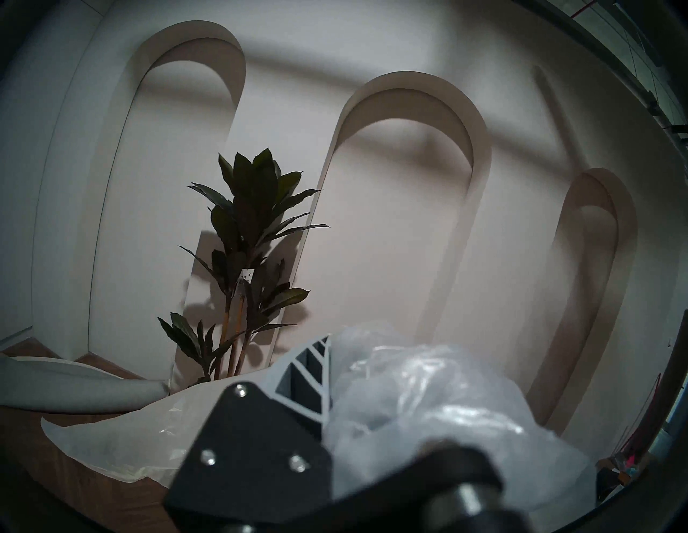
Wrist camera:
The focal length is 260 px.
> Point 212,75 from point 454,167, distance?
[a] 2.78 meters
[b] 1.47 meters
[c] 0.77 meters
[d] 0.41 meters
b
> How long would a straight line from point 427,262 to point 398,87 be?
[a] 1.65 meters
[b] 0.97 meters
b
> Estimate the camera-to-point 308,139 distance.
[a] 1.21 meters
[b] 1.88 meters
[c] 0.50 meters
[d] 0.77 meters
a
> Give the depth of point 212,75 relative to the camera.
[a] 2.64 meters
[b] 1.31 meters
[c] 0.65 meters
b
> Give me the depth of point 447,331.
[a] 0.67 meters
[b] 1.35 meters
b
